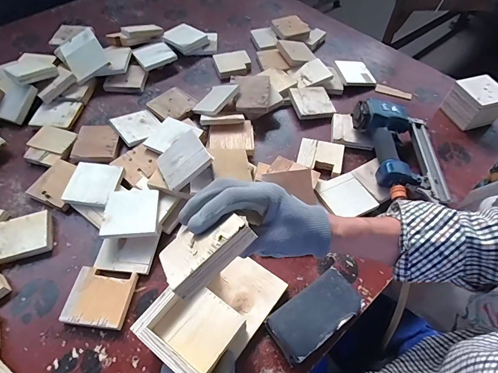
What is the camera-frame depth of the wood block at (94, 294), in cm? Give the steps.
Edges: (59, 320), (138, 276)
True size across the line of sight ≈ 14.2 cm
Apparent size = √((138 - 59)² + (320 - 276)²) = 90 px
Focal length ≈ 310 px
Depth = focal length × true size / apparent size = 310 × 14.2 / 90 = 48.9 cm
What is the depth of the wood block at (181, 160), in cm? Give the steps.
Edges: (163, 179), (202, 143)
True size across the line of sight ≈ 9.5 cm
Apparent size = √((202 - 163)² + (179 - 143)²) = 53 px
Depth = focal length × true size / apparent size = 310 × 9.5 / 53 = 55.6 cm
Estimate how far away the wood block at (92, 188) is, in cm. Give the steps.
Edges: (66, 185), (120, 185)
True size across the line of sight ≈ 10.1 cm
Apparent size = 120 - 66 = 54 px
Depth = focal length × true size / apparent size = 310 × 10.1 / 54 = 58.0 cm
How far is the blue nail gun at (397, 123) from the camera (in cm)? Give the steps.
Edges: (359, 100), (449, 201)
True size across the line of sight ≈ 27.5 cm
Apparent size = √((449 - 359)² + (201 - 100)²) = 135 px
Depth = focal length × true size / apparent size = 310 × 27.5 / 135 = 63.1 cm
